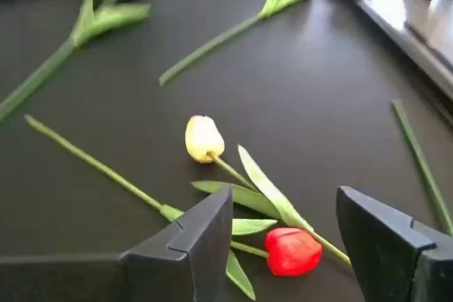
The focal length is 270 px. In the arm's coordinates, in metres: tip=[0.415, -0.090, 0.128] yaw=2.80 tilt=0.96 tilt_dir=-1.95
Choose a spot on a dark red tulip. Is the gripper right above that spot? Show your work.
Dark red tulip: pixel (292, 247)
Where the gripper would land: (271, 264)
Error right in the image ≈ 0.016 m
Error up in the image ≈ 0.011 m
Image right, in the arm's axes = (cos(yaw), sin(yaw)) = (cos(2.80), sin(2.80)) = (-0.942, 0.335)
Image up, in the arm's axes = (-sin(yaw), cos(yaw)) = (-0.335, -0.942)
Move = error right * image right + error up * image up = 0.016 * (-0.942, 0.335) + 0.011 * (-0.335, -0.942) = (-0.019, -0.005) m
Target = tip + move = (0.415, -0.090) + (-0.019, -0.005) = (0.396, -0.095) m
Length of the move = sqrt((-0.019)^2 + (-0.005)^2) = 0.01965 m
Lined up (within 0.02 m)? 0.01965 < 0.02, so yes
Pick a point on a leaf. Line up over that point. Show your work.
Leaf: pixel (246, 197)
Where the gripper would land: (271, 264)
Error right in the image ≈ -0.021 m
Error up in the image ≈ 0.059 m
Image right, in the arm's axes = (cos(yaw), sin(yaw)) = (cos(2.80), sin(2.80)) = (-0.942, 0.335)
Image up, in the arm's axes = (-sin(yaw), cos(yaw)) = (-0.335, -0.942)
Move = error right * image right + error up * image up = -0.021 * (-0.942, 0.335) + 0.059 * (-0.335, -0.942) = (0.000, -0.063) m
Target = tip + move = (0.415, -0.090) + (0.000, -0.063) = (0.415, -0.153) m
Length of the move = sqrt(0.000^2 + (-0.063)^2) = 0.063 m
Lined up to begin with (within 0.02 m)? 0.063 >= 0.02, so no
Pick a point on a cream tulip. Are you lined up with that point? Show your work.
Cream tulip: pixel (205, 142)
Where the gripper would land: (271, 264)
Error right in the image ≈ -0.062 m
Error up in the image ≈ 0.108 m
Image right, in the arm's axes = (cos(yaw), sin(yaw)) = (cos(2.80), sin(2.80)) = (-0.942, 0.335)
Image up, in the arm's axes = (-sin(yaw), cos(yaw)) = (-0.335, -0.942)
Move = error right * image right + error up * image up = -0.062 * (-0.942, 0.335) + 0.108 * (-0.335, -0.942) = (0.022, -0.123) m
Target = tip + move = (0.415, -0.090) + (0.022, -0.123) = (0.437, -0.213) m
Length of the move = sqrt(0.022^2 + (-0.123)^2) = 0.125 m
Lined up (within 0.02 m)? 0.125 >= 0.02, so no
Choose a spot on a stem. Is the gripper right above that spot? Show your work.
Stem: pixel (249, 22)
Where the gripper would land: (271, 264)
Error right in the image ≈ -0.029 m
Error up in the image ≈ 0.343 m
Image right, in the arm's axes = (cos(yaw), sin(yaw)) = (cos(2.80), sin(2.80)) = (-0.942, 0.335)
Image up, in the arm's axes = (-sin(yaw), cos(yaw)) = (-0.335, -0.942)
Move = error right * image right + error up * image up = -0.029 * (-0.942, 0.335) + 0.343 * (-0.335, -0.942) = (-0.088, -0.333) m
Target = tip + move = (0.415, -0.090) + (-0.088, -0.333) = (0.327, -0.423) m
Length of the move = sqrt((-0.088)^2 + (-0.333)^2) = 0.344 m
Lined up (within 0.02 m)? 0.344 >= 0.02, so no
